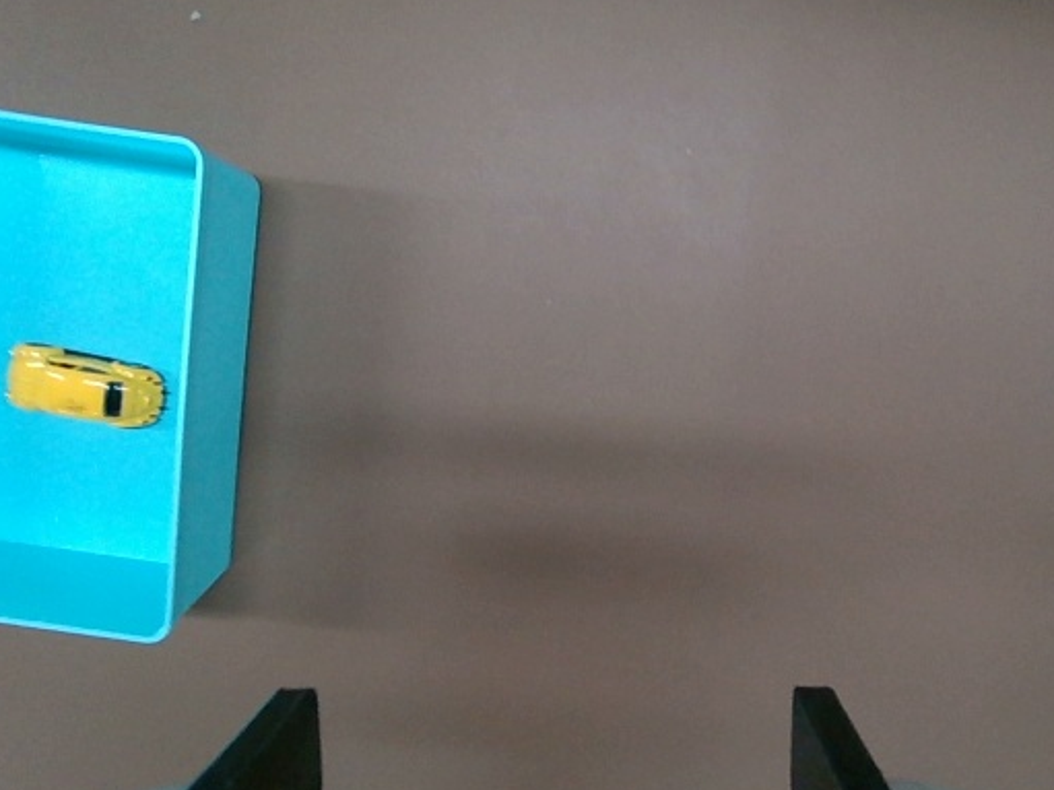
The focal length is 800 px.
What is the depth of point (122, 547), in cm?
60.7
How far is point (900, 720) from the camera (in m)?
0.62
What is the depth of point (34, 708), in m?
0.63
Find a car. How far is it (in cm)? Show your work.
Location: (54, 380)
Edges: (80, 417), (92, 354)
Span in the image = sqrt((92 - 80)^2 + (417 - 354)^2) = 64 px
Actual span ≈ 4.7 cm
Distance from the camera = focal length * actual span / span in the image = 800 * 4.7 / 64 = 58.8 cm
